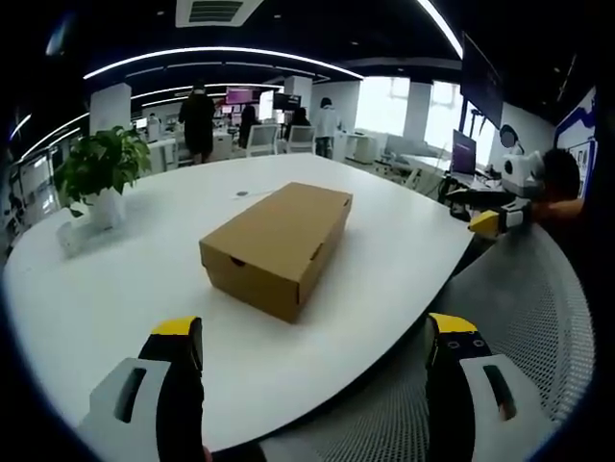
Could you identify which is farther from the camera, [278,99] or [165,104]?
[165,104]

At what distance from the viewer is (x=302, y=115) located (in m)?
3.07

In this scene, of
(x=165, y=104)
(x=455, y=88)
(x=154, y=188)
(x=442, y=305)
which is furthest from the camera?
(x=165, y=104)

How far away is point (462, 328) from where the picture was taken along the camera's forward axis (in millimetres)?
77

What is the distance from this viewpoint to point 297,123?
3083 millimetres

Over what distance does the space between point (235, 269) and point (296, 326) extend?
0.11 metres

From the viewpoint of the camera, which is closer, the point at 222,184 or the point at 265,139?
the point at 222,184

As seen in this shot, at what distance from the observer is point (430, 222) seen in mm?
582

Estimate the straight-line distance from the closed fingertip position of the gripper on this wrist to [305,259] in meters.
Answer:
0.12

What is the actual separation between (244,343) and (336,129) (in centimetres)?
415.6

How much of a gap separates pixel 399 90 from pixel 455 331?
19.939 ft

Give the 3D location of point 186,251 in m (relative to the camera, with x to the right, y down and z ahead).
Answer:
(-0.266, 0.046, 0.361)

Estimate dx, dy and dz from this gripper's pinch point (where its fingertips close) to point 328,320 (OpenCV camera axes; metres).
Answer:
(0.021, 0.080, 0.146)

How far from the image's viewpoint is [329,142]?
3.75m

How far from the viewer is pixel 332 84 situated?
5.68m

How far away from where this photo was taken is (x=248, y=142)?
7.956ft

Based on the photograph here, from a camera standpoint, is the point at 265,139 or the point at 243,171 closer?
the point at 243,171

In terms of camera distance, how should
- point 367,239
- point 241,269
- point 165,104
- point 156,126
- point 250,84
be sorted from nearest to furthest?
point 241,269
point 367,239
point 156,126
point 165,104
point 250,84

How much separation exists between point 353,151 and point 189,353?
5.43 meters

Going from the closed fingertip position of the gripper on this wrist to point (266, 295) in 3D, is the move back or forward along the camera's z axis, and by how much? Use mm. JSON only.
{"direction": "forward", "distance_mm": 121}

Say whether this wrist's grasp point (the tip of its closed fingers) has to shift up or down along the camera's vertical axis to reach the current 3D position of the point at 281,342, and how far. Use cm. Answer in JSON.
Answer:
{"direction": "down", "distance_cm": 9.6}

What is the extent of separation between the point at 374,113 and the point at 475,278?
19.617 ft

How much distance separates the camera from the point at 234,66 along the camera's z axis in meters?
4.15

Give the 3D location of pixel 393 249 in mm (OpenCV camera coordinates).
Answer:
(179, 46, 438)

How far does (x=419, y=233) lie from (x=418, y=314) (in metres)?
0.29

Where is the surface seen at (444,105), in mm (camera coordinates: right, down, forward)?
(3158, -3021, 3522)

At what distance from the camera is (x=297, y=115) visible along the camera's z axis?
10.015 ft
